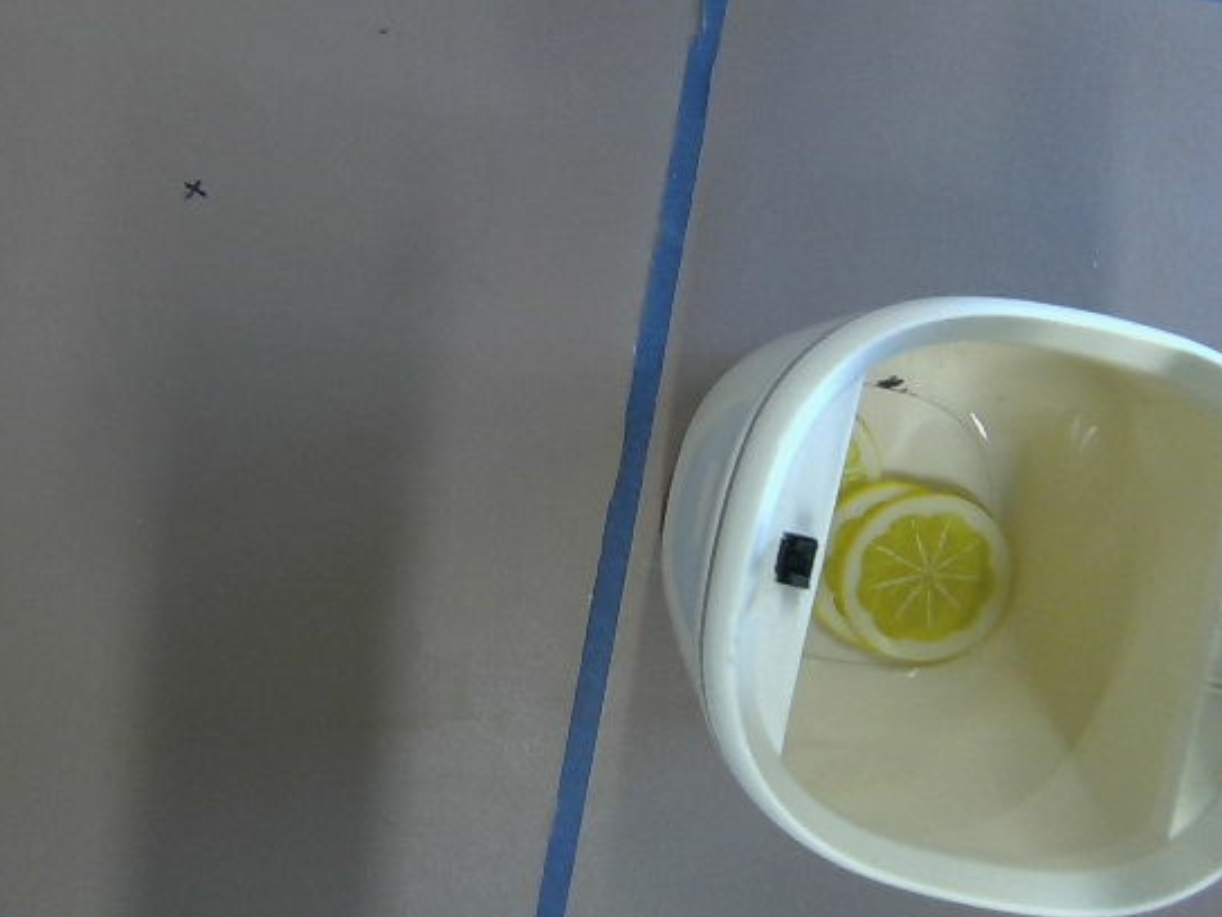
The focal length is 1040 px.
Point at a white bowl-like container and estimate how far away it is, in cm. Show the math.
Pixel: (1047, 861)
Opposite edges: (943, 300), (943, 900)
Size in the image = 900 - 300 = 600 px
Physical size: about 13.2 cm
Depth = focal length * physical size / size in the image = 1040 * 13.2 / 600 = 22.9 cm
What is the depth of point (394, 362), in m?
0.362
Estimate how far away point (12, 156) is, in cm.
36.2
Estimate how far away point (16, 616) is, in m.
0.370
